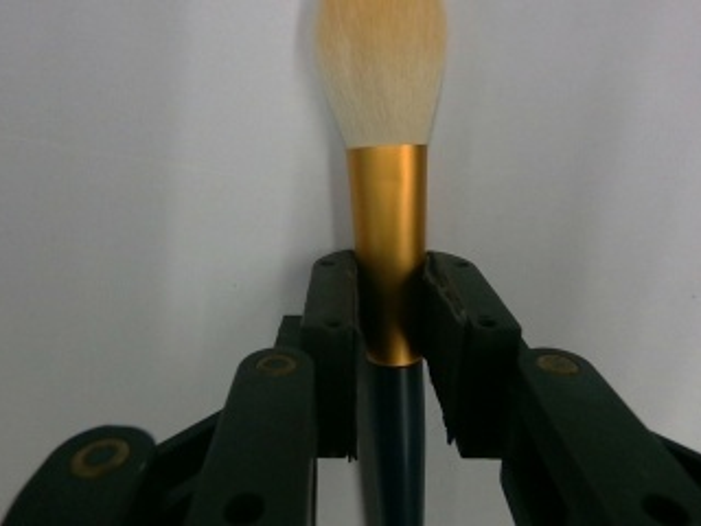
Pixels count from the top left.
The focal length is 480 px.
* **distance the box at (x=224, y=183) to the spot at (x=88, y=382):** box not found
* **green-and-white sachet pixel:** green-and-white sachet not visible
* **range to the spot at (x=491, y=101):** 10.3 cm
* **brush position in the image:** (x=386, y=209)
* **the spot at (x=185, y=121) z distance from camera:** 9.5 cm
